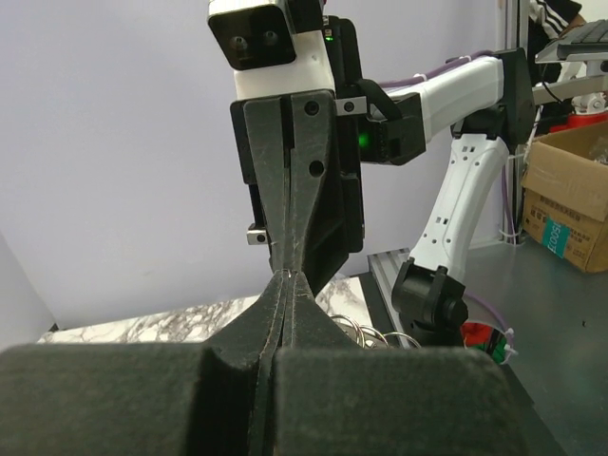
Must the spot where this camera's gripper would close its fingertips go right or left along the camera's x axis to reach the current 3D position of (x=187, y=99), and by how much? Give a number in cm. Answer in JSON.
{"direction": "left", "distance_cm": 20.8}

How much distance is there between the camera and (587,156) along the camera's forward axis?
2.352 ft

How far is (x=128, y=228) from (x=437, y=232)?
24.21 inches

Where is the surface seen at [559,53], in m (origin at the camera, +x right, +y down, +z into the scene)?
(0.375, -0.266, 0.547)

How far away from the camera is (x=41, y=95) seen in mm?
657

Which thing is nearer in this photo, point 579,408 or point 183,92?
point 579,408

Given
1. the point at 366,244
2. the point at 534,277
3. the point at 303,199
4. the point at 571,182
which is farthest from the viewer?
the point at 366,244

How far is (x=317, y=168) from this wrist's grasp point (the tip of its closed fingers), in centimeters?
7.4

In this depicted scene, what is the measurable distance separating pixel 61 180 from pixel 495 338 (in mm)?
828

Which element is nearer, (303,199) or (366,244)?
(303,199)

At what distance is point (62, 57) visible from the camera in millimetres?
630

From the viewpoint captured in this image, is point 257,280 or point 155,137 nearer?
point 155,137

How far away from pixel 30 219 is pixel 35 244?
5.8 centimetres

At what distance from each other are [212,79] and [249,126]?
51.4 cm

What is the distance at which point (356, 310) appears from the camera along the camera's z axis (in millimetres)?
680

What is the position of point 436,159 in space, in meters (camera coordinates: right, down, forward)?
(0.260, -0.147, 0.743)

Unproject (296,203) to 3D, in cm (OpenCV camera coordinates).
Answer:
(-0.5, -1.5, 19.0)

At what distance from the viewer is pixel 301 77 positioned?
0.21 m

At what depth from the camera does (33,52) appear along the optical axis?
62.6 cm

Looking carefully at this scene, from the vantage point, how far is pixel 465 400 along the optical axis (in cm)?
3.0

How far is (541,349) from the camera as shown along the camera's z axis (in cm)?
51.7

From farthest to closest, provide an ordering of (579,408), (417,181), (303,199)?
(417,181) > (579,408) > (303,199)

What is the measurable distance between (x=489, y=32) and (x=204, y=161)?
56.1 centimetres

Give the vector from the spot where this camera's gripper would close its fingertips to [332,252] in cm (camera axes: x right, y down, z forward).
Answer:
(2.1, -0.7, 7.2)

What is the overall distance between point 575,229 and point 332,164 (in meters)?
0.61

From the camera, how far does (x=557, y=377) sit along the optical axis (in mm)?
473

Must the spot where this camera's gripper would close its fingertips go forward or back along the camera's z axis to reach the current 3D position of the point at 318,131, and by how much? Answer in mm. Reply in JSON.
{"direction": "forward", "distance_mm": 48}
